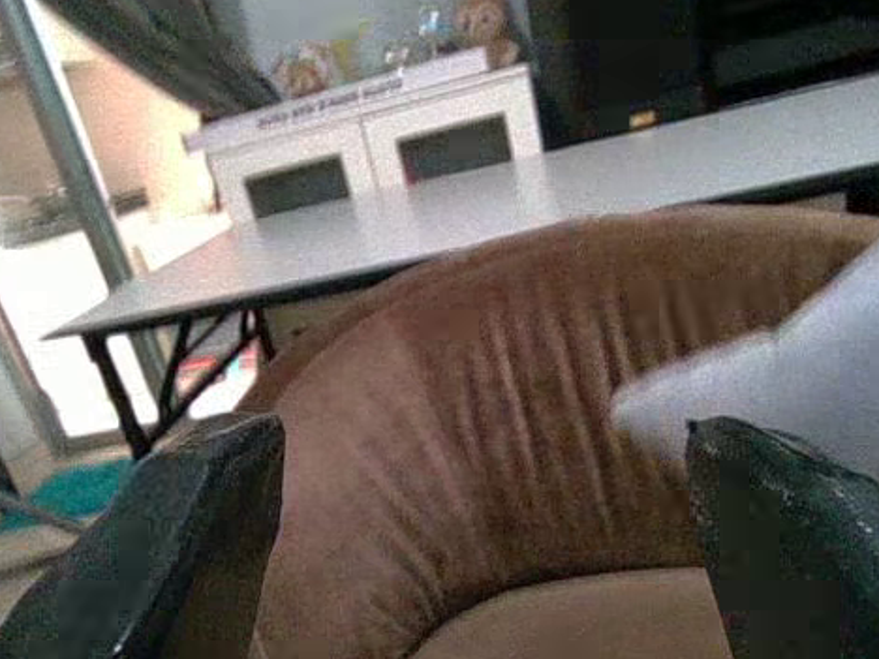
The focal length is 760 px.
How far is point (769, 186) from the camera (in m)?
0.853
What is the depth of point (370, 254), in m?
1.029
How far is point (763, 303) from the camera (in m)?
0.727
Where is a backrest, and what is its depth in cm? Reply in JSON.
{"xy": [459, 468], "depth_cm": 79.4}
